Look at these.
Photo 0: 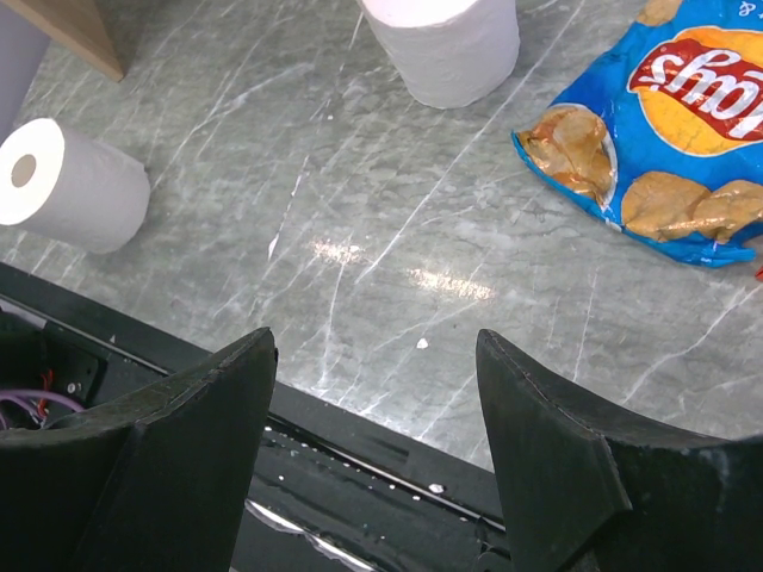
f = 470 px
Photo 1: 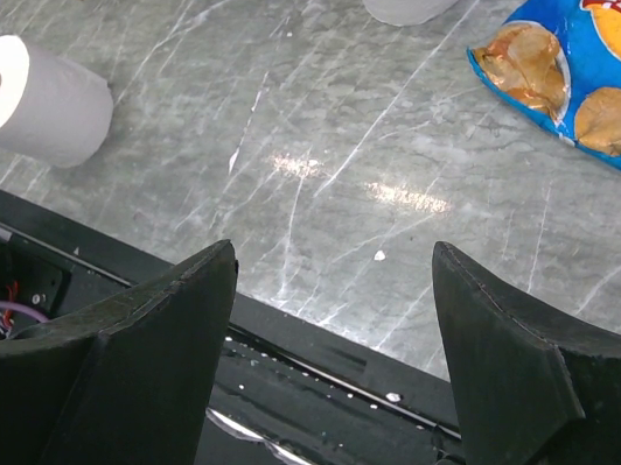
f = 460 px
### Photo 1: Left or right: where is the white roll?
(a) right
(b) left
(b)

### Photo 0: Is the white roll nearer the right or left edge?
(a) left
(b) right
(a)

